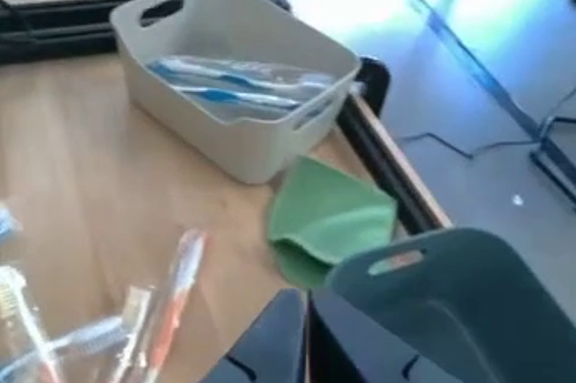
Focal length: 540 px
Query: Going by the image alone, is the green cloth seen at (333, 213) on the right or the left of the white bin seen at (228, 25)?
Result: right
Query: Is the white bin seen at (228, 25) too wide for a 9 centimeters grip?
Result: yep
Query: In the frame, which way do you look from the white bin seen at (228, 25) to find the green cloth seen at (333, 213): down or up?
Result: down
